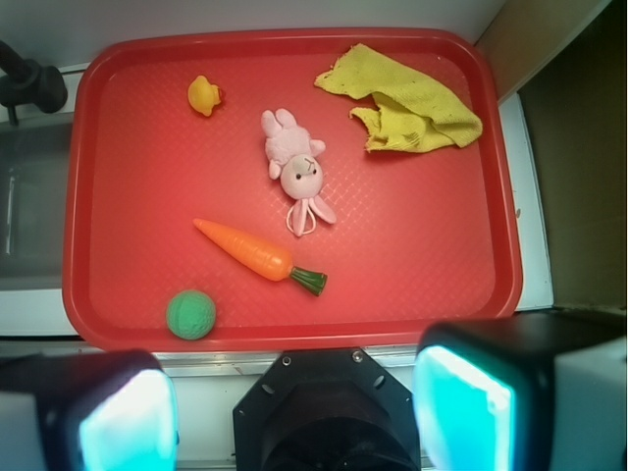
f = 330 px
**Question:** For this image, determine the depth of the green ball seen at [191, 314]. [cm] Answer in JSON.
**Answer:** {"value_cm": 25.7}

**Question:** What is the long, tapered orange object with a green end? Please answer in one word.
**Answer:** Carrot

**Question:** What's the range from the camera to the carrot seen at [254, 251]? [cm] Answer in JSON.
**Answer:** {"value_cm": 26.7}

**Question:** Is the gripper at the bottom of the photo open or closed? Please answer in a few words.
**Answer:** The gripper is open.

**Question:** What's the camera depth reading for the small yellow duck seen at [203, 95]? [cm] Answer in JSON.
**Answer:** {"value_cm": 28.7}

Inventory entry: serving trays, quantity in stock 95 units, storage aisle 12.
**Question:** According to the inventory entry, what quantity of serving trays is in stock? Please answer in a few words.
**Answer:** 95 units

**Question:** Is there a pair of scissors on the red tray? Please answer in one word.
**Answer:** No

